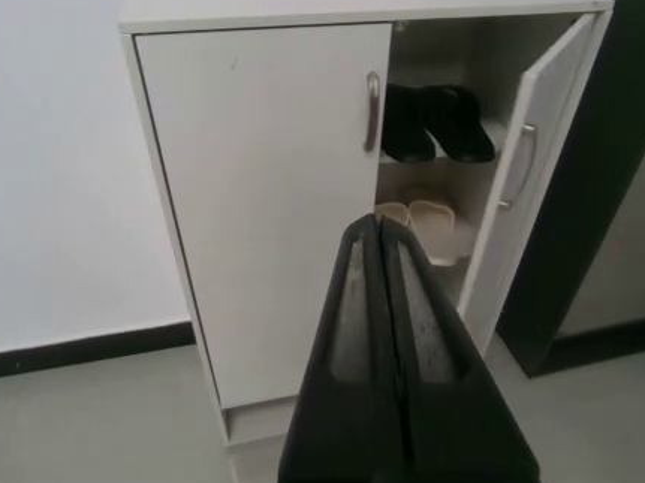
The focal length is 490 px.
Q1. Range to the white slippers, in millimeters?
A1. 910 mm

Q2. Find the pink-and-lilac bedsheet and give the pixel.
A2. not in view

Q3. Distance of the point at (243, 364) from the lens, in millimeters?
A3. 785 mm

